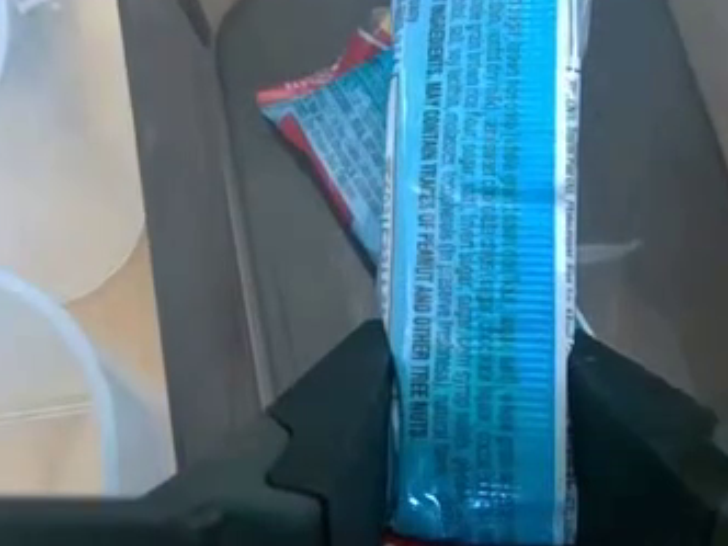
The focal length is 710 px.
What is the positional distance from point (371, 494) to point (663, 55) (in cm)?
15.5

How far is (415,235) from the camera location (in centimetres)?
9.0

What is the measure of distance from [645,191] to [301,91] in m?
0.09

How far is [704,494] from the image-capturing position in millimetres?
61

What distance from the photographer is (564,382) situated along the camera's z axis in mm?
84

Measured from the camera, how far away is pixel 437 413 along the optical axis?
8.5 centimetres

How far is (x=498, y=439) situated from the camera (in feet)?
0.27

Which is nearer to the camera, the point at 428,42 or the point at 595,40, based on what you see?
the point at 428,42

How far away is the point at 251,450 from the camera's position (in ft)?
0.23

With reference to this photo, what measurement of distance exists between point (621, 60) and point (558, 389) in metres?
0.13

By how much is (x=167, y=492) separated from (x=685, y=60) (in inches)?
6.93

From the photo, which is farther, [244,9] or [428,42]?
[244,9]

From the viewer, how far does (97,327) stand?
0.17m

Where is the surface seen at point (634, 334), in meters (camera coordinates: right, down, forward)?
(0.064, 0.014, 0.164)

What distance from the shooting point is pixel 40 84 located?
0.352 ft

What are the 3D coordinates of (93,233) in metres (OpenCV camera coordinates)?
(-0.062, -0.009, 0.166)

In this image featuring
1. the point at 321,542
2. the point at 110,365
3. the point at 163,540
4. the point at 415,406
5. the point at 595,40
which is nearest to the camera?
the point at 163,540

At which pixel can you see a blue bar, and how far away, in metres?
(479, 194), 0.089 metres
